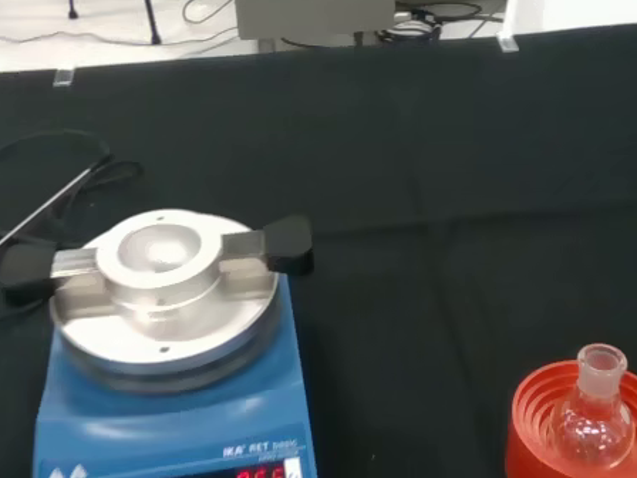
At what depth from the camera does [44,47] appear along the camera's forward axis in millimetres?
2686

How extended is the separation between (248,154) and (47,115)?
0.23m

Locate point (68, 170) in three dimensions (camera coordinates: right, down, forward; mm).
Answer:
(-235, -65, 833)

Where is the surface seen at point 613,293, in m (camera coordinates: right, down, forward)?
(0.227, 0.042, 0.666)

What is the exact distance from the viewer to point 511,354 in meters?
0.62

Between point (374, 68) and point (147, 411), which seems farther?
point (374, 68)

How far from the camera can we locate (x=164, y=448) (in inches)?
19.63

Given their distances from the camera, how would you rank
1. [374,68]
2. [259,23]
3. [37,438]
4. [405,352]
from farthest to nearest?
1. [259,23]
2. [374,68]
3. [405,352]
4. [37,438]

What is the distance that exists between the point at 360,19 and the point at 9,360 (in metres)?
1.91

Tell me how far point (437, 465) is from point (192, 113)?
0.50 m

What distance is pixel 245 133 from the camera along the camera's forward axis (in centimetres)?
87.3

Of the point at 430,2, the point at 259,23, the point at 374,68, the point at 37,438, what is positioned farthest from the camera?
the point at 430,2

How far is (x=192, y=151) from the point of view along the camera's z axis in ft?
2.79

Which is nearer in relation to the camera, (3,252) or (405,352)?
(405,352)

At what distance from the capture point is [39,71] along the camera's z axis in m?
0.99

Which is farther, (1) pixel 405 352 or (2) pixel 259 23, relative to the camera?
(2) pixel 259 23

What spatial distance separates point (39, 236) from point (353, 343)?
299 mm

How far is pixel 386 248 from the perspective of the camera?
0.72 m

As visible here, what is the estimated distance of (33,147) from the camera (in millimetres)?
864

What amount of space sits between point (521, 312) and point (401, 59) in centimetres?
42.1

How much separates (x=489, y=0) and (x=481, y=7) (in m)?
0.06

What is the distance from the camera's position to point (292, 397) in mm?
519

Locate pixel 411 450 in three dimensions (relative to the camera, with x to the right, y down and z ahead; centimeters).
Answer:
(6.0, 13.8, 55.8)
